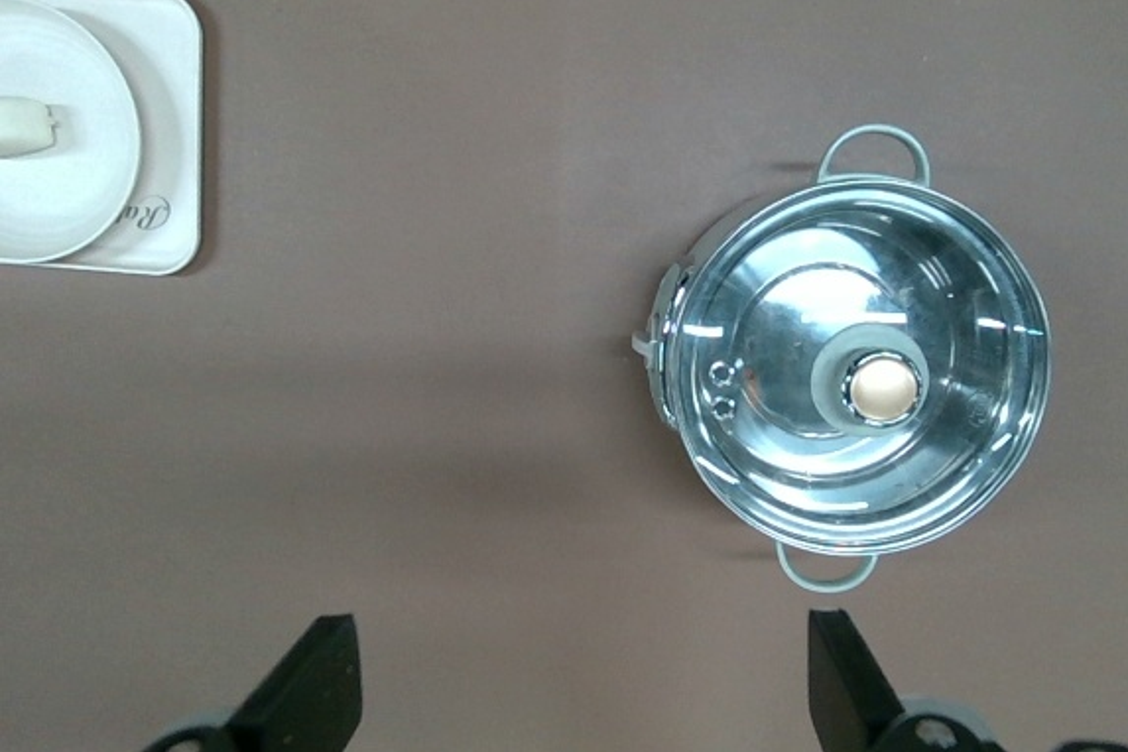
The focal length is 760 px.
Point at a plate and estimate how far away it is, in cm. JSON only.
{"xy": [63, 195], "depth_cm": 60.3}
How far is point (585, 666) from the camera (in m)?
0.646
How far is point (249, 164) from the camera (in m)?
0.600
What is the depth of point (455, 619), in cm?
64.3
